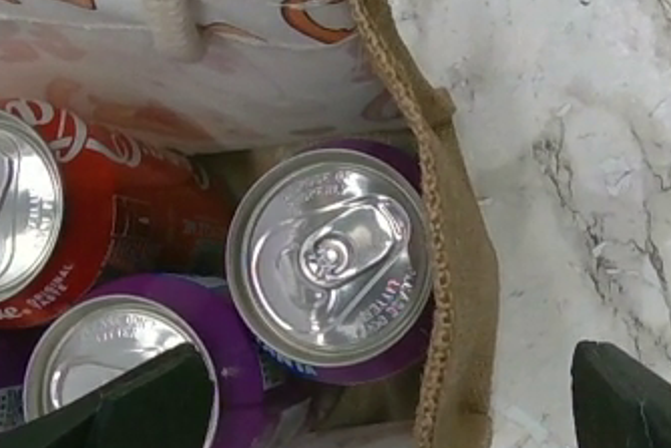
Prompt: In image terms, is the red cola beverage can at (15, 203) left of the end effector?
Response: Yes.

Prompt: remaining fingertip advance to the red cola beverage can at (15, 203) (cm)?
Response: 6.4 centimeters.

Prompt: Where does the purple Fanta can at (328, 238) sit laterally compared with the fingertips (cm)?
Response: Left 1.7 centimeters.

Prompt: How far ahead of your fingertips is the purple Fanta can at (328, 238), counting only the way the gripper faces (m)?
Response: 0.049 meters.

